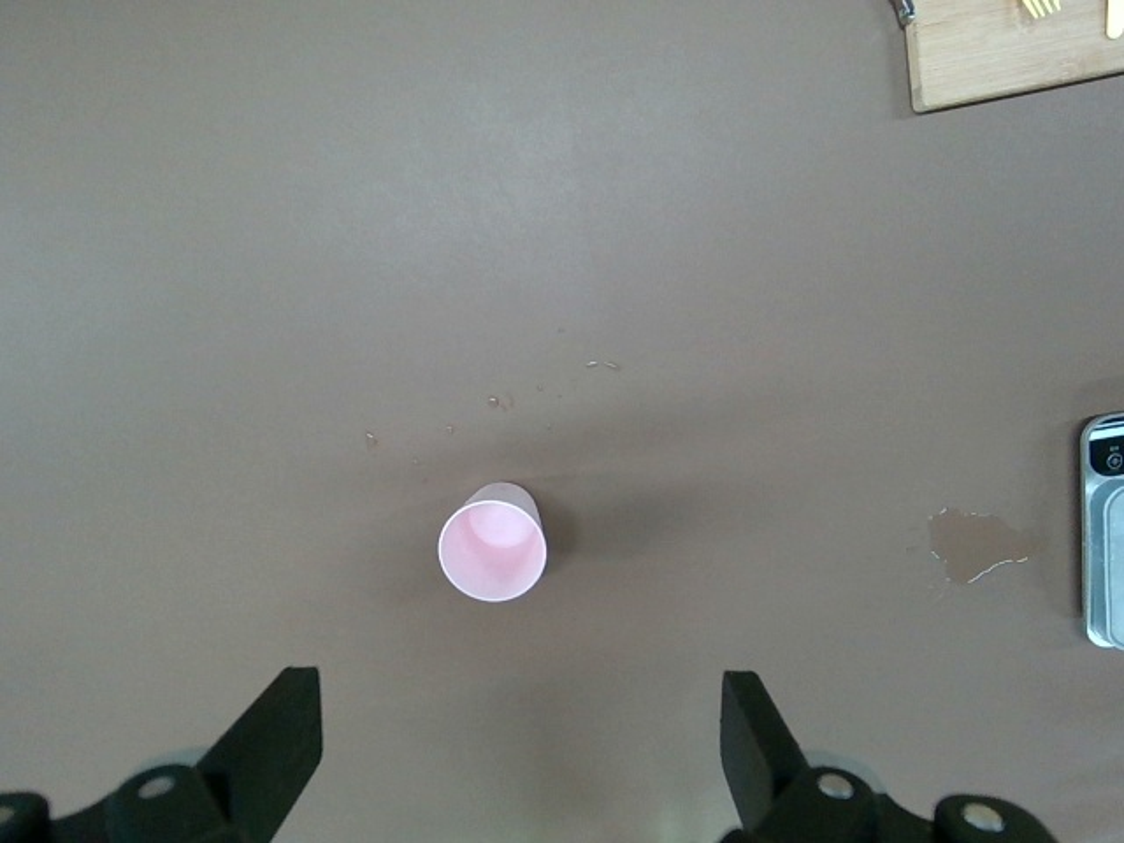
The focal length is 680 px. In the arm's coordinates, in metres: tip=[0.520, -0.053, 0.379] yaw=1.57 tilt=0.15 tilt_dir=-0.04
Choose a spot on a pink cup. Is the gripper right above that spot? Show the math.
Pink cup: at (494, 543)
Where the gripper would land: (556, 392)
Gap right in the picture ~ -0.054 m
Gap up in the picture ~ -0.122 m
Picture right, in the arm's axes = (cos(yaw), sin(yaw)) = (cos(1.57), sin(1.57)) = (0.001, 1.000)
Picture up, in the arm's axes = (-sin(yaw), cos(yaw)) = (-1.000, 0.001)
Move = gap right * picture right + gap up * picture up = -0.054 * (0.001, 1.000) + (-0.122) * (-1.000, 0.001) = (0.122, -0.054) m
Goal = tip + move = (0.520, -0.053) + (0.122, -0.054) = (0.642, -0.107) m
Distance to move = sqrt(0.122**2 + (-0.054)**2) = 0.133 m
Lined up (within 0.02 m)? 0.133 >= 0.02, so no
